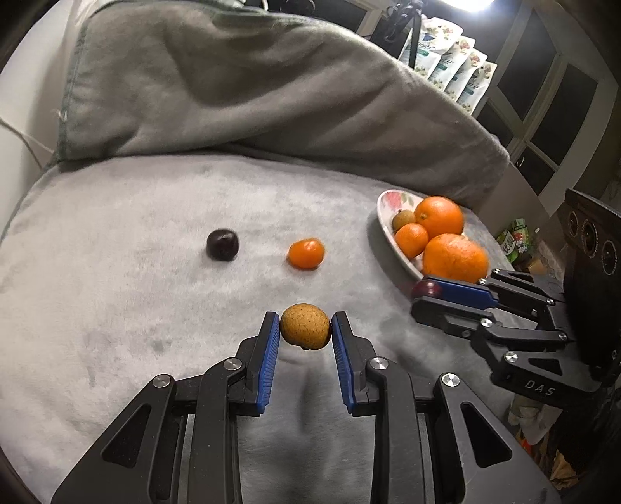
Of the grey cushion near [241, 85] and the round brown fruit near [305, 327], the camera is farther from the grey cushion.
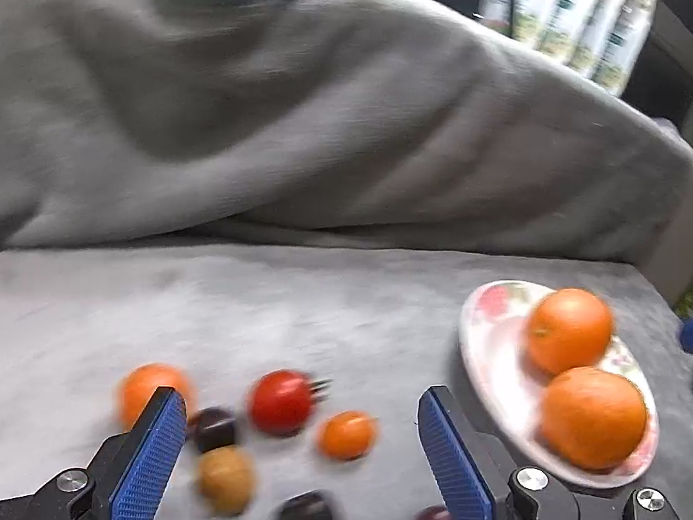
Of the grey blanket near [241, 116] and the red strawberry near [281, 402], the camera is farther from the grey blanket.
